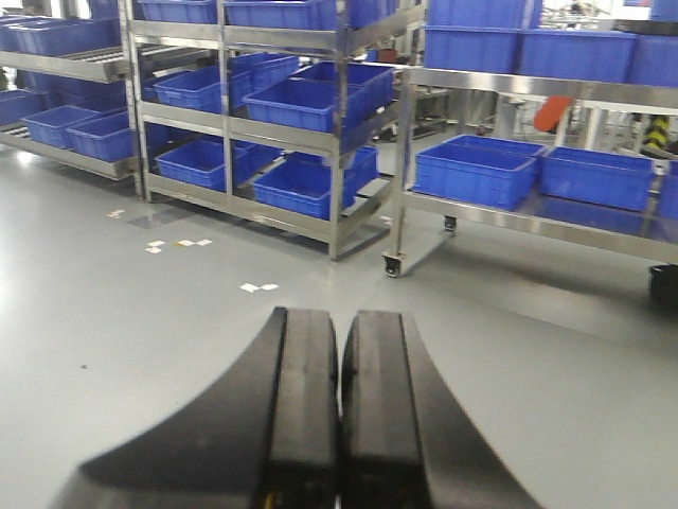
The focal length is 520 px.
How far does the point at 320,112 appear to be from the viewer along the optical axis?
210.3 centimetres

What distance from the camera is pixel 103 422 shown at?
1350 millimetres

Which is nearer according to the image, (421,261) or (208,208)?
(421,261)

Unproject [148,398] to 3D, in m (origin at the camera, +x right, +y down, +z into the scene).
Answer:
(-0.493, 0.456, 1.440)

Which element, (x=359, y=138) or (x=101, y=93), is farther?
(x=101, y=93)

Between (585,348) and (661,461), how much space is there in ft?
1.620

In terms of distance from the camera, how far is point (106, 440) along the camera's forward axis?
1.299 metres

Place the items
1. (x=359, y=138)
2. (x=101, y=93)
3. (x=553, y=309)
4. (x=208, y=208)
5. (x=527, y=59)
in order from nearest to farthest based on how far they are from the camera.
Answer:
(x=527, y=59) → (x=553, y=309) → (x=359, y=138) → (x=208, y=208) → (x=101, y=93)

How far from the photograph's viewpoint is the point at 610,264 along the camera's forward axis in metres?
2.413

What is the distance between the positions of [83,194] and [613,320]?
8.816 feet

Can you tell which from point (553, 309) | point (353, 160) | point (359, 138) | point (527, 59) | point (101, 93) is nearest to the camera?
point (527, 59)

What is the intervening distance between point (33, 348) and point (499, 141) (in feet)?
6.467

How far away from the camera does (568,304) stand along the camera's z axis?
2043 millimetres

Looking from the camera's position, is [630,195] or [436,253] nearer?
[630,195]

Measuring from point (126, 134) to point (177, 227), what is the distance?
0.683 meters

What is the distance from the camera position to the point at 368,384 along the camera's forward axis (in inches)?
3.48

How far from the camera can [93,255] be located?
7.365 feet

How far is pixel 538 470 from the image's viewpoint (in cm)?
127.2

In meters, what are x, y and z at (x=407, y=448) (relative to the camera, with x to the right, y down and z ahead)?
(0.011, 0.031, 0.075)

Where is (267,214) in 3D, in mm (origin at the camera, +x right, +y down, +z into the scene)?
(-285, -76, 2419)

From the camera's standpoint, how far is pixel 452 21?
1.819 m

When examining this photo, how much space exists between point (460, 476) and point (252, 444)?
2.7 centimetres

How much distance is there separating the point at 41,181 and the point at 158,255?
135.8 cm
